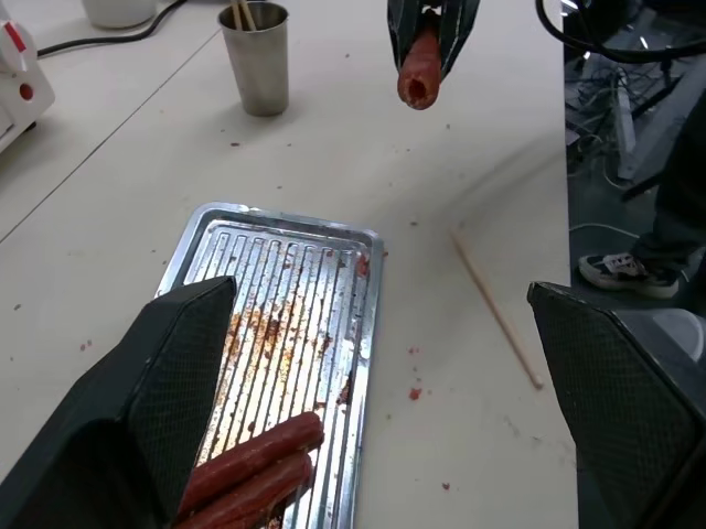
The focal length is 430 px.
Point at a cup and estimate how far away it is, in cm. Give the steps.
Location: (256, 57)
Opposite edges: (229, 58), (286, 57)
Span in pixels = √((286 - 229)² + (58 - 57)²) = 57 px
Physical span ≈ 5.0 cm
Depth = focal length · physical span / span in pixels = 430 · 5.0 / 57 = 37.7 cm
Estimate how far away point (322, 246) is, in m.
0.32
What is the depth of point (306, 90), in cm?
44.6
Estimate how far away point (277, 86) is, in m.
0.40
